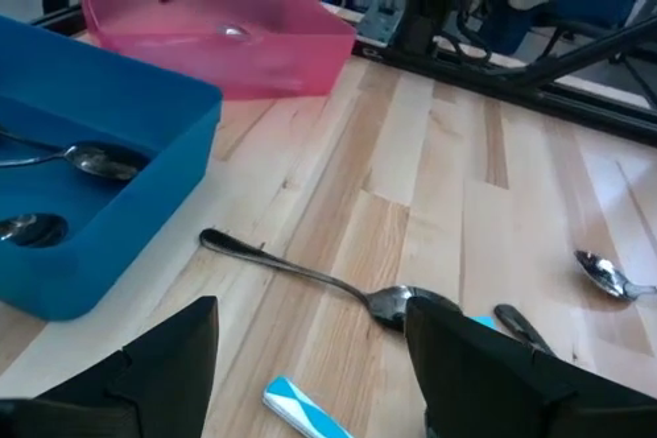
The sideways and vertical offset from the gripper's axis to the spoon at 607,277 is 23.8 cm right and 7.8 cm down.
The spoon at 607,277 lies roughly 31.6 cm from the fingertips.
